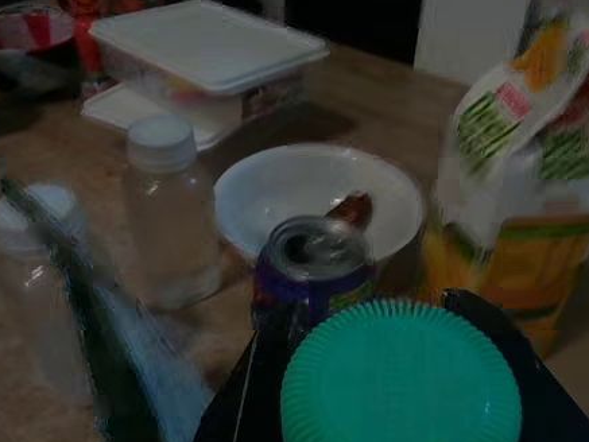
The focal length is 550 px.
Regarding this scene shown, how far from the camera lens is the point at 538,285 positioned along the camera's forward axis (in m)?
0.286

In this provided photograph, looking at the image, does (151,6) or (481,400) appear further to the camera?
(151,6)

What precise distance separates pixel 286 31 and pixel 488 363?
1.662 ft

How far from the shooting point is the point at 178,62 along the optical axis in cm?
47.7

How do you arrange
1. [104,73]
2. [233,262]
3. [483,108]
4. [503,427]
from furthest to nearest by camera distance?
[104,73], [233,262], [483,108], [503,427]

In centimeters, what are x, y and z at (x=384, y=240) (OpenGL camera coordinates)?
(6.7, -1.4, -39.8)

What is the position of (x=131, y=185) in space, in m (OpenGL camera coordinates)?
(-0.095, 0.021, -0.326)

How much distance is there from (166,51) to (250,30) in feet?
0.294

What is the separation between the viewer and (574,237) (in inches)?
10.56

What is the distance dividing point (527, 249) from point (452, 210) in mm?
44

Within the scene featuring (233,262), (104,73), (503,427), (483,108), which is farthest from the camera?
(104,73)

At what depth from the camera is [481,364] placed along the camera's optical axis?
0.214 feet

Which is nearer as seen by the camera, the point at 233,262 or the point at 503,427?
the point at 503,427

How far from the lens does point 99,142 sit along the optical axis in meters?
0.561

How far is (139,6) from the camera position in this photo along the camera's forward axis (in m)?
0.675

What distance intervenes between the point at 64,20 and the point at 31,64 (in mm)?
80

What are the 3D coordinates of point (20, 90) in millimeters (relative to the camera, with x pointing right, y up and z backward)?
(-299, 143, -617)

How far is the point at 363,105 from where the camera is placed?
647 millimetres

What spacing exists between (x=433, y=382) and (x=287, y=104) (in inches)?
18.53

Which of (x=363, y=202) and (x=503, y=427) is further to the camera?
(x=363, y=202)

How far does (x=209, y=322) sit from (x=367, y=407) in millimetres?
322

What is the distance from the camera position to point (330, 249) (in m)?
0.271

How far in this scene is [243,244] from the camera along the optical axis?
14.54 inches
